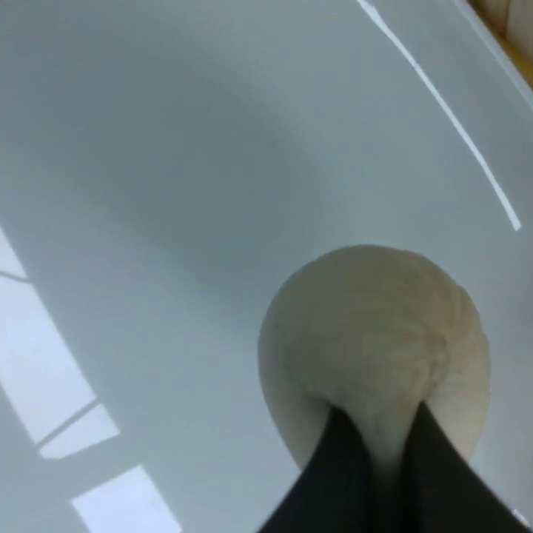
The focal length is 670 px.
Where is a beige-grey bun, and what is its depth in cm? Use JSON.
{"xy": [375, 345], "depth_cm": 10.7}
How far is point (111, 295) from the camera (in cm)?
20.2
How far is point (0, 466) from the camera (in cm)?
20.6
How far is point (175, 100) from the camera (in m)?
0.201
